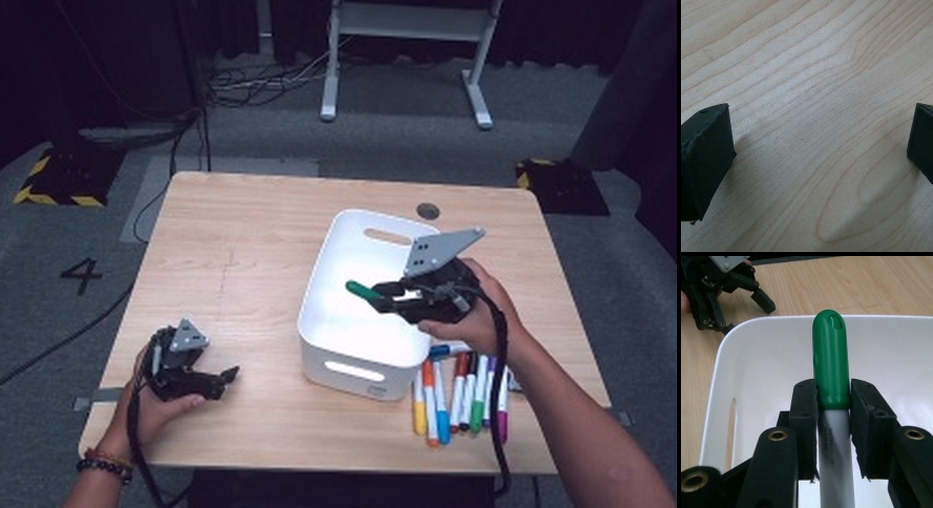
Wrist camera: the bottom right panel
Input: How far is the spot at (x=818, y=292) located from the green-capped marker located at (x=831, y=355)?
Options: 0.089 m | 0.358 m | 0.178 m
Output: 0.358 m
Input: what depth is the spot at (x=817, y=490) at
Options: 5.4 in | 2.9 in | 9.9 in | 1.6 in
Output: 9.9 in
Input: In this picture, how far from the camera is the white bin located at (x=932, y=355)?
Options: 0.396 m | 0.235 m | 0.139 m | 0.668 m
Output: 0.235 m
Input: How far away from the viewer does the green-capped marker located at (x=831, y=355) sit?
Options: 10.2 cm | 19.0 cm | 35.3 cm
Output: 10.2 cm
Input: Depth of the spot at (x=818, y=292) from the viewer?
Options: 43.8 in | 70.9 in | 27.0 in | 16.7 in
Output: 16.7 in
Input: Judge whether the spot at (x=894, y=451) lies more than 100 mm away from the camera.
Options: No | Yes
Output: No
